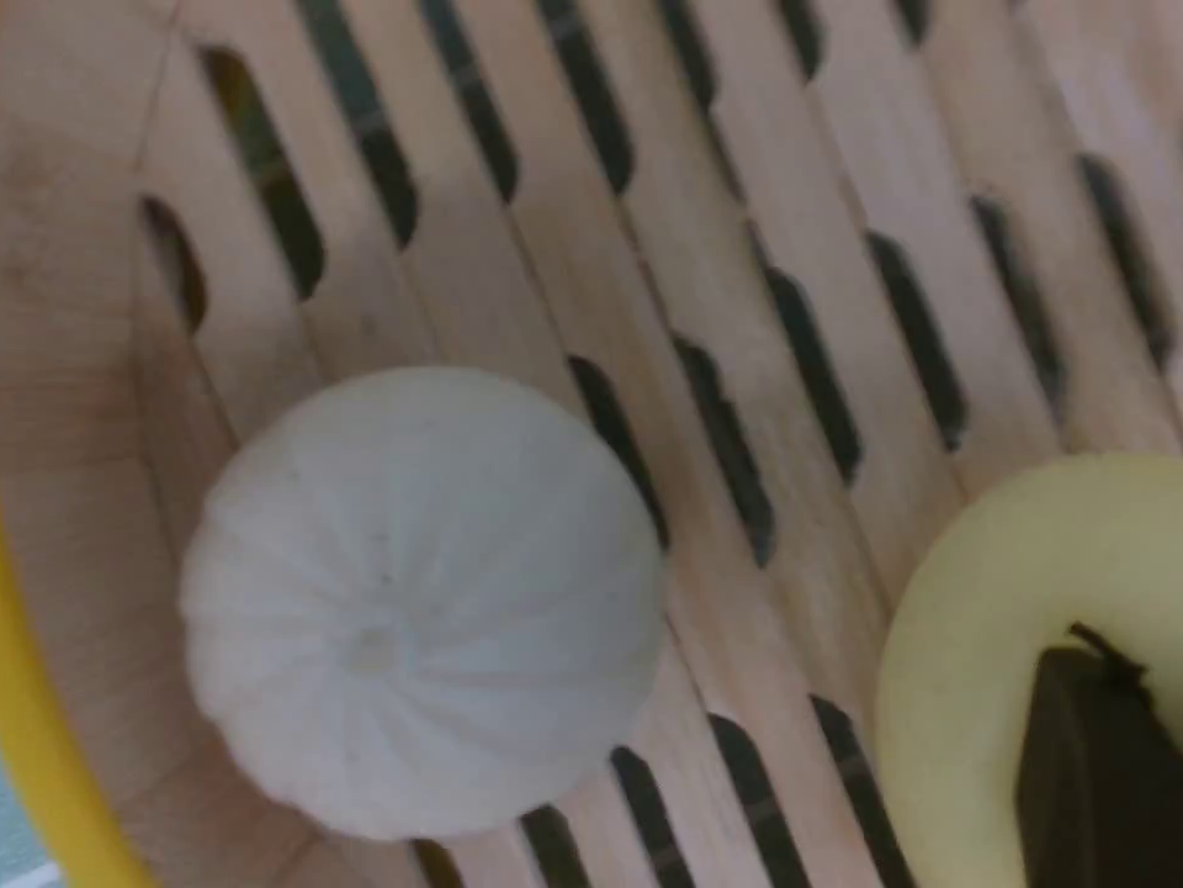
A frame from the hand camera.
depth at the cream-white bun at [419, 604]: 11 centimetres
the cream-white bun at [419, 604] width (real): 5 centimetres
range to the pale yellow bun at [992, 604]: 11 centimetres
